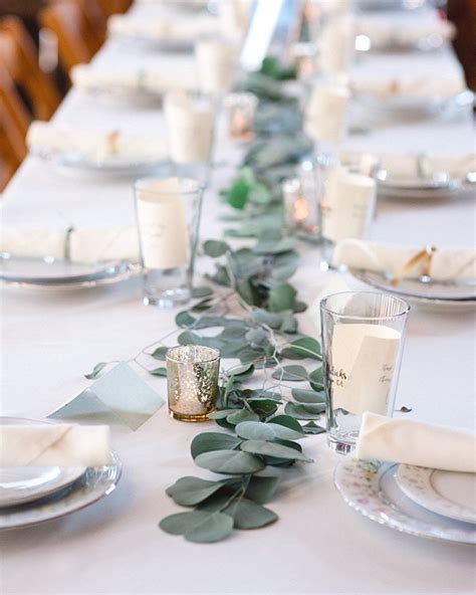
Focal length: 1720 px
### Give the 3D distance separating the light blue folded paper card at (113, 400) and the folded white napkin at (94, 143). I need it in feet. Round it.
4 ft.

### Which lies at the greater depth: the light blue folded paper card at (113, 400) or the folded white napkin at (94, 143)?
The folded white napkin.

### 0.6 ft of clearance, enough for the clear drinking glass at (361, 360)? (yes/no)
Yes.

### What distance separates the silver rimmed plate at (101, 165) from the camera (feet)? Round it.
9 ft.

